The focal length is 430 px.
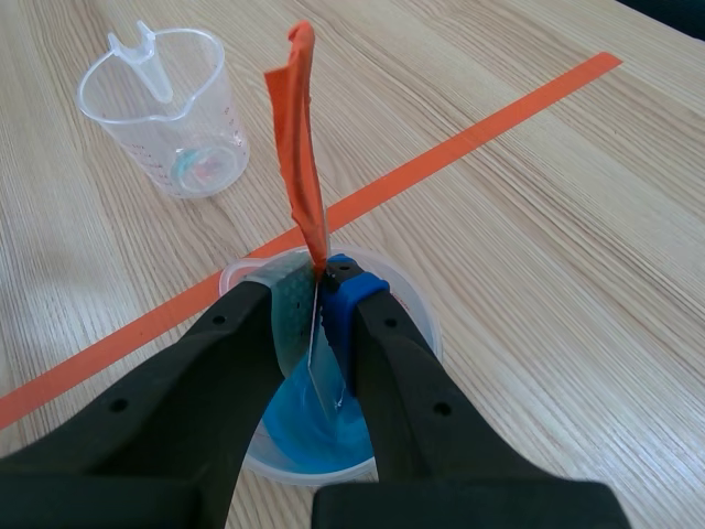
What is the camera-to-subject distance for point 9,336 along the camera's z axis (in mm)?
289

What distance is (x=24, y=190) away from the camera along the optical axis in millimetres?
358

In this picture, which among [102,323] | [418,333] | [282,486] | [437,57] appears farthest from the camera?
[437,57]

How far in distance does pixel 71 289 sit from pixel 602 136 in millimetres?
401

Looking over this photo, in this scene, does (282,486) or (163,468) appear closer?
(163,468)

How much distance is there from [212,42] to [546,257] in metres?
0.26

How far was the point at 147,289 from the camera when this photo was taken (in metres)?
0.30

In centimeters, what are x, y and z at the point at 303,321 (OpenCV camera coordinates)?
(-1.6, 1.6, 12.1)

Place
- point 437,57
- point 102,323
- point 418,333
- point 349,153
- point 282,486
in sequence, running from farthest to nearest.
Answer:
point 437,57 → point 349,153 → point 102,323 → point 282,486 → point 418,333

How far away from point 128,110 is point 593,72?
363 mm

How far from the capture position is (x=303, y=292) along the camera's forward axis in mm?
119

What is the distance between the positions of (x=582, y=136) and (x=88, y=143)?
41.1 cm

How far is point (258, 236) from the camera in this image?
30.7cm

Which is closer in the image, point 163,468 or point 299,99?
point 163,468

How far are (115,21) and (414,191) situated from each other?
0.41 metres

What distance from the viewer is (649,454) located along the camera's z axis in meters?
0.21

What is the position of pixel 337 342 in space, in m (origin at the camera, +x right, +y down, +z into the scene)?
(-0.006, 0.020, 0.109)

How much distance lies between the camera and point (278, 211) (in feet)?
1.04

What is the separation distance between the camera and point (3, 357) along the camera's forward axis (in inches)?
11.08

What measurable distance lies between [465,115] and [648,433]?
0.25m

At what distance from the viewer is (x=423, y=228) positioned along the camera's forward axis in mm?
294

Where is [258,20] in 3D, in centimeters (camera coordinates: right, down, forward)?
(-10.5, -25.2, 44.5)

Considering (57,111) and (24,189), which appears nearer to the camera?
(24,189)
